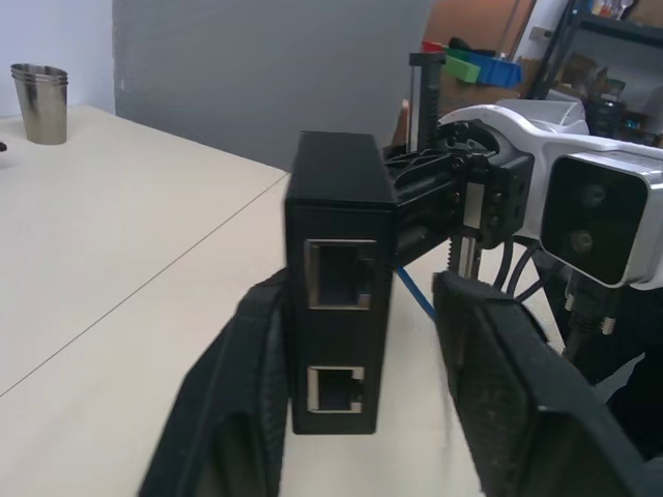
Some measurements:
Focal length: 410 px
- Estimate the distance from the camera to point <35, 135>. (Unit: centimetres)
- approximately 65.9 cm
- Estimate the distance from the camera to point <513, 132>. (Unit: centimetres)
- approximately 17.0 cm
- Estimate the distance from the camera to point <566, 222>. (Unit: centimetres)
- approximately 14.7 cm
- Estimate the distance from the camera to point <484, 198>. (Unit: centimetres)
- approximately 15.3 cm
